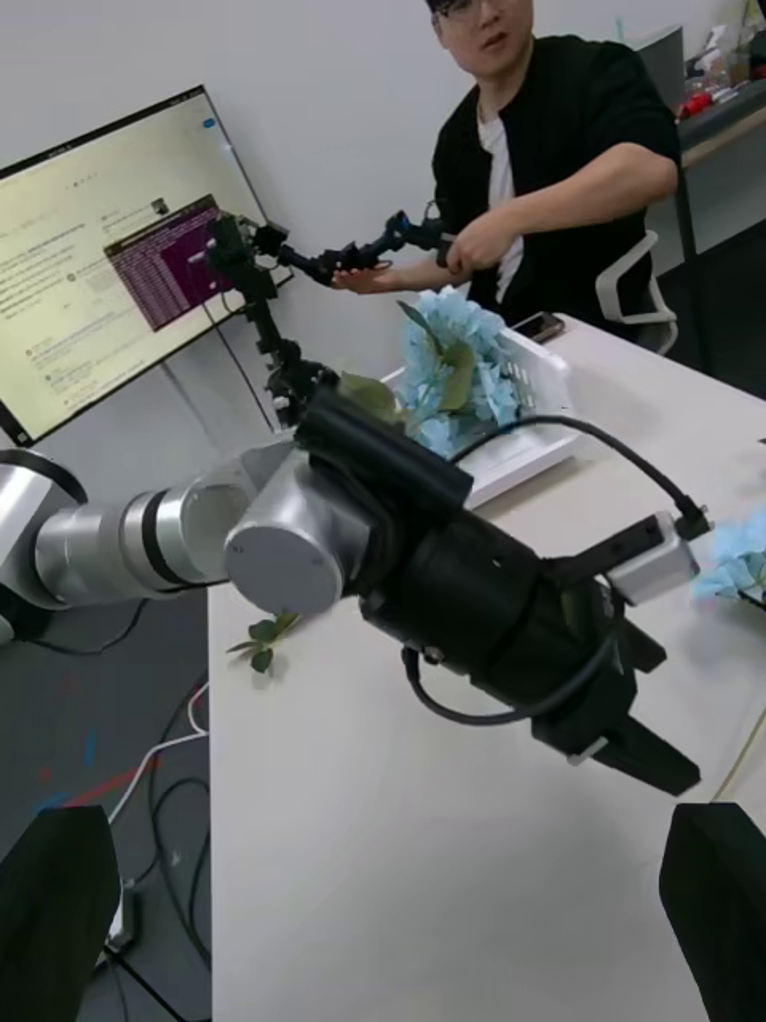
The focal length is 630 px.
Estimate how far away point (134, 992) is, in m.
1.299
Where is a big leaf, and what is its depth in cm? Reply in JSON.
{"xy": [458, 388], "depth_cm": 81.7}
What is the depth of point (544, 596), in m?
0.343
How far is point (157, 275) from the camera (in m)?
1.959
